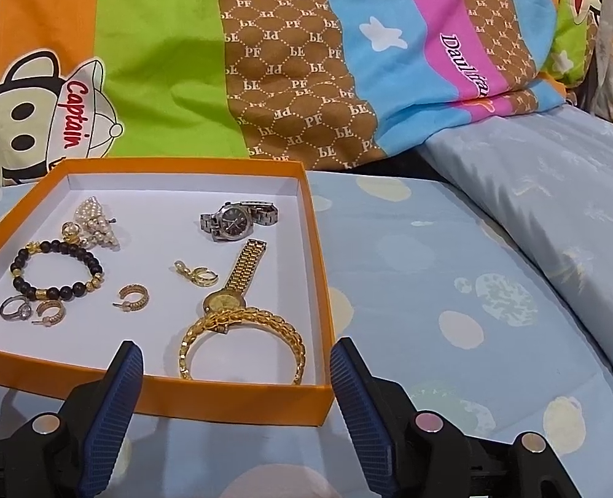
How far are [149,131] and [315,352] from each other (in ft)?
1.04

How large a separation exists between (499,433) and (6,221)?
31.9 cm

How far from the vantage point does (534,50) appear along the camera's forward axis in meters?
0.52

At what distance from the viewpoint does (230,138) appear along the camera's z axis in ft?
1.29

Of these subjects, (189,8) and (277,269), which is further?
(189,8)

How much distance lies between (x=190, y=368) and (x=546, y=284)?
0.841 feet

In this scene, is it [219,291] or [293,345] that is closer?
[293,345]

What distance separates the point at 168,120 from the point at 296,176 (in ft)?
0.60

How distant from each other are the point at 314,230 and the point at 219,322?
0.08 m

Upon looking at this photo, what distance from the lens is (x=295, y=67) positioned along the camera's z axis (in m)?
0.40

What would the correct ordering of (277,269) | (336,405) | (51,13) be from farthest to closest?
(51,13) > (277,269) > (336,405)

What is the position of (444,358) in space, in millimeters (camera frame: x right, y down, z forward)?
(76, 57, 190)

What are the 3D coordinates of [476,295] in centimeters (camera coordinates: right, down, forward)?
(11.4, 3.0, 23.4)

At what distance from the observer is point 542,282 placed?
0.25 metres

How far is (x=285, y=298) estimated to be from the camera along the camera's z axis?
21.6cm

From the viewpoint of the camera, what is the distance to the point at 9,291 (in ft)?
0.60

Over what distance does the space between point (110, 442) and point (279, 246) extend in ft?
0.62

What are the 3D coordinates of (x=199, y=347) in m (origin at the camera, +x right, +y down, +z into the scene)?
(-0.052, 0.049, 0.179)

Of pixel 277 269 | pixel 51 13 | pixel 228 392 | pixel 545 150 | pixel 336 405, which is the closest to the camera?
pixel 228 392

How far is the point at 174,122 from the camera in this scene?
38.3 cm

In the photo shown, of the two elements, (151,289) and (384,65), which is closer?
(151,289)

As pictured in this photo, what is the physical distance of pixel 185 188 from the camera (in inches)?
11.72

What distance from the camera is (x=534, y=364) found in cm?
19.0
